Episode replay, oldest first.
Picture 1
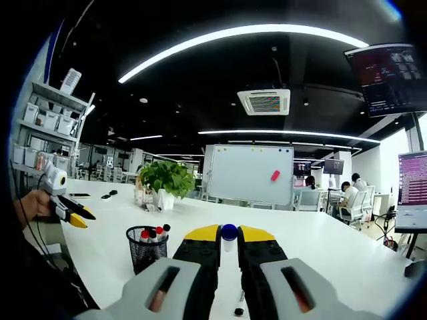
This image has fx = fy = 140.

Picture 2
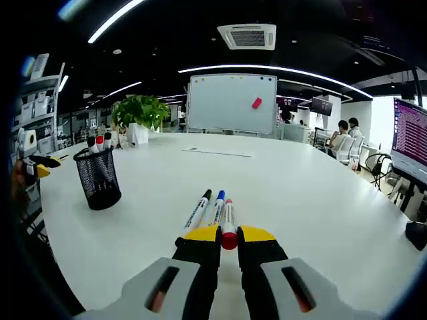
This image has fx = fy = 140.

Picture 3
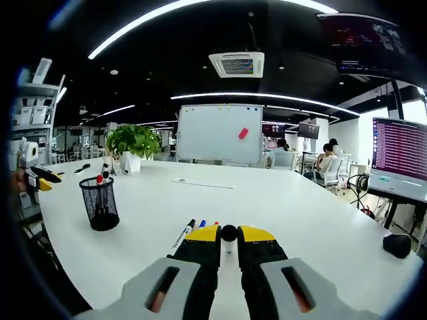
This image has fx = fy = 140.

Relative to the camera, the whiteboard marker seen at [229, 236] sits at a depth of 0.11 m.
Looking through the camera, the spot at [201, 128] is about 1.46 m away.
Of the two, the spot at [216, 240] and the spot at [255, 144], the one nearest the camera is the spot at [216, 240].
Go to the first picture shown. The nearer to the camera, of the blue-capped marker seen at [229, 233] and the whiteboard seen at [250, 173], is the blue-capped marker.
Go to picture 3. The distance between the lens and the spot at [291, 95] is 3.63 m.
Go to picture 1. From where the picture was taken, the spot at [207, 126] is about 4.32 m away.
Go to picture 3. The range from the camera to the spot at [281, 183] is 0.66 m.
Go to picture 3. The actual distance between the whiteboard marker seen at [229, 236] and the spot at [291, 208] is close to 0.34 m.
